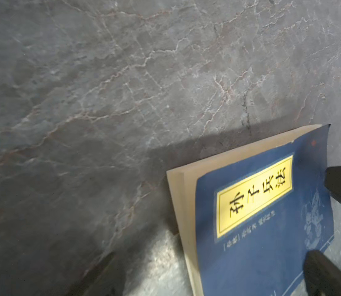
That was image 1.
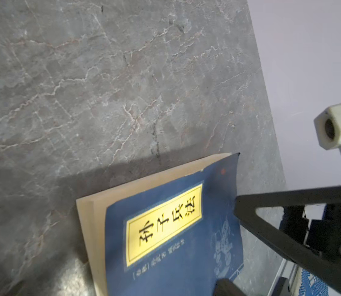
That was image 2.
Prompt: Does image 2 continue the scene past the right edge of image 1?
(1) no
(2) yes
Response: (2) yes

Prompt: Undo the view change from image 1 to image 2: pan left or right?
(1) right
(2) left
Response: (2) left

